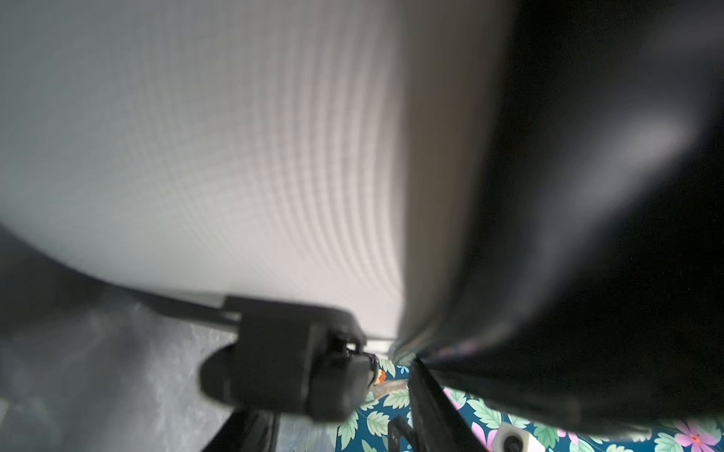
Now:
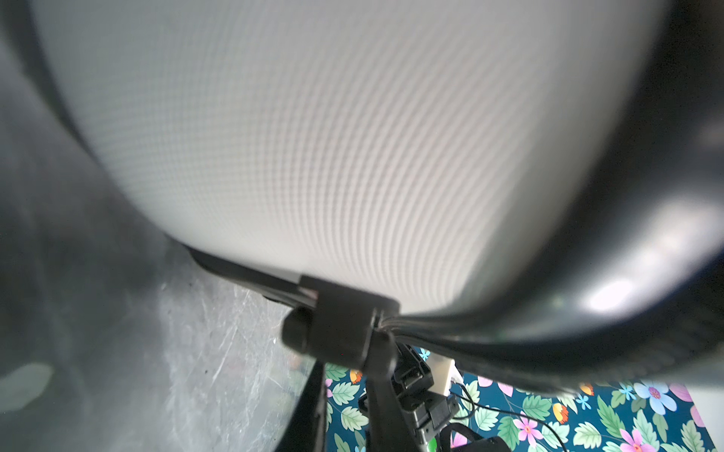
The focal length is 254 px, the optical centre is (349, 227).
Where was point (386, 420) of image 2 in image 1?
on the gripper
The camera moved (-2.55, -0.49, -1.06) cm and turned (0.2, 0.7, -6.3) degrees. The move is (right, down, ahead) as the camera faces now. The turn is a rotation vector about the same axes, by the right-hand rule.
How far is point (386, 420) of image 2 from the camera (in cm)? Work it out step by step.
Same point in image 1: it moves with the camera, so can't triangulate
Depth ≈ 6.5 cm
